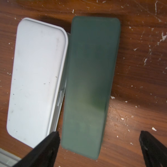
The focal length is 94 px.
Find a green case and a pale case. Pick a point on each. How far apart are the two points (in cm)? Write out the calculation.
Green case: pixel (88, 83), depth ≈ 13.9 cm
Pale case: pixel (37, 81), depth ≈ 15.3 cm
Gap in the image plane ≈ 8.5 cm
Depth gap = 15.3 - 13.9 = 1.4 cm
Distance = sqrt(gap in the image plane^2 + depth gap^2) = sqrt(8.5^2 + 1.4^2) = 8.6 cm
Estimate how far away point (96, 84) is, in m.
0.137
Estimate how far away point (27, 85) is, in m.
0.158
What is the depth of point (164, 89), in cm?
14.1
